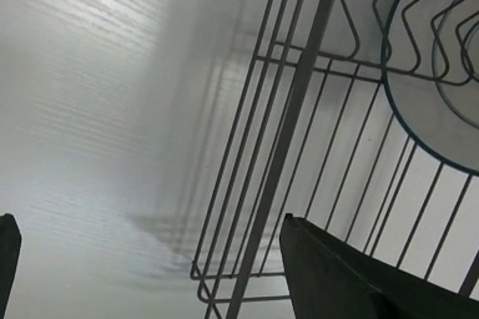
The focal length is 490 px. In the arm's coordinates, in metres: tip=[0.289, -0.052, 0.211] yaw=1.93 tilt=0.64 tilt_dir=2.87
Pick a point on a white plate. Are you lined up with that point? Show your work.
White plate: pixel (454, 122)
Spot straight below the gripper: (33, 91)
Error right in the picture ≈ 0.285 m
Error up in the picture ≈ -0.030 m
Picture right, in the arm's axes = (cos(yaw), sin(yaw)) = (cos(1.93), sin(1.93)) = (-0.352, 0.936)
Picture up, in the arm's axes = (-sin(yaw), cos(yaw)) = (-0.936, -0.352)
Move = error right × picture right + error up × picture up = 0.285 × (-0.352, 0.936) + (-0.030) × (-0.936, -0.352) = (-0.072, 0.277) m
Goal = tip + move = (0.289, -0.052) + (-0.072, 0.277) = (0.217, 0.225) m
Length of the move = √((-0.072)² + 0.277²) = 0.286 m
Lined up (within 0.02 m)? 0.286 ≥ 0.02, so no
